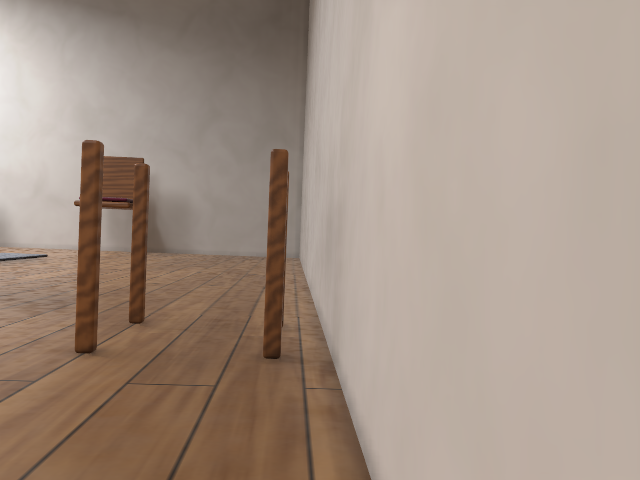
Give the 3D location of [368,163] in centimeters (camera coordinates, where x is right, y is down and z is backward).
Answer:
(5.9, -9.4, -69.3)

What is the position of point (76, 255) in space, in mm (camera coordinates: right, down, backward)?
(-1964, 125, -4559)

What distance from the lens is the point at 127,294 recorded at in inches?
81.26

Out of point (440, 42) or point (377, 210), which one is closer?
point (440, 42)

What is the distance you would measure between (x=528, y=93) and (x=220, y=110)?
5.709 metres

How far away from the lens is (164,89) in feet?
18.560

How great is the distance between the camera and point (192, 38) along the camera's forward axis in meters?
5.665

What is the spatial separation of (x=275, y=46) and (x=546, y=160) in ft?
19.209

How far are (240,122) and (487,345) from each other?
564.9cm

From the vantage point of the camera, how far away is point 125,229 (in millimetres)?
5653

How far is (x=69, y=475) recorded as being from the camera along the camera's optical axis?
1.823 feet

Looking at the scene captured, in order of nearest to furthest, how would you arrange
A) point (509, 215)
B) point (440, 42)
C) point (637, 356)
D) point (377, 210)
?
point (637, 356)
point (509, 215)
point (440, 42)
point (377, 210)

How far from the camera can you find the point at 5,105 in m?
5.581

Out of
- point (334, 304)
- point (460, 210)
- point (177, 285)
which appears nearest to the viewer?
point (460, 210)

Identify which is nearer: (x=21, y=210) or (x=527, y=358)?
(x=527, y=358)

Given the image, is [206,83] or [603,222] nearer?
[603,222]

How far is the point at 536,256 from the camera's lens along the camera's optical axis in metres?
0.209

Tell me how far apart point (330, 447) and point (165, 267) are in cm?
308.2

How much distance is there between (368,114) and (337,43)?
0.697 m

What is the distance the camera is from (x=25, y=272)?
280.9cm

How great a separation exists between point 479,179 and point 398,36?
0.946 ft

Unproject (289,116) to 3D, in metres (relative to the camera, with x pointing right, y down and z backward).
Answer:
(-0.309, -1.250, -5.723)

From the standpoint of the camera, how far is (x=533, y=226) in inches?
8.38
